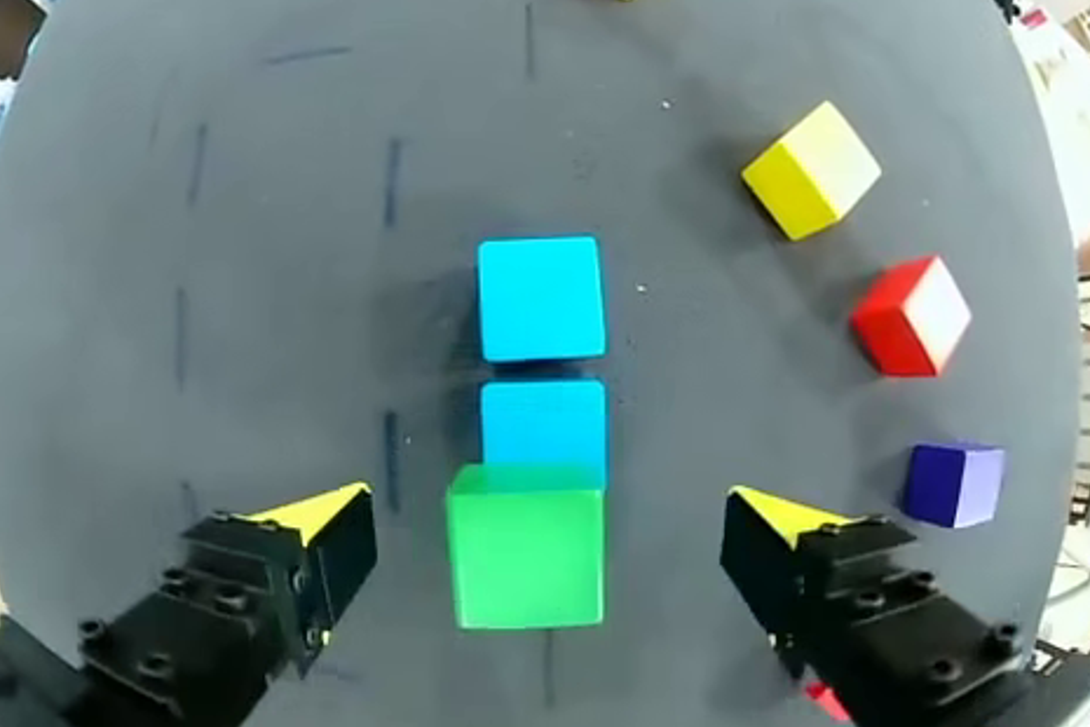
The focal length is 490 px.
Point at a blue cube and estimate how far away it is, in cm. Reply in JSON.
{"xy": [537, 284], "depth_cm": 12.1}
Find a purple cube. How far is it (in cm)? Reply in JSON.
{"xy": [955, 479], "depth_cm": 12.5}
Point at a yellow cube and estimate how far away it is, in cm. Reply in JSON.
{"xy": [819, 167], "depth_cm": 12.8}
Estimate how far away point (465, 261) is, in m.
0.151
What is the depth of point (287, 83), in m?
0.155
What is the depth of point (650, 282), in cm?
15.3
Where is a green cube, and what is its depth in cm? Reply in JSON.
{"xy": [521, 519], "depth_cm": 8.7}
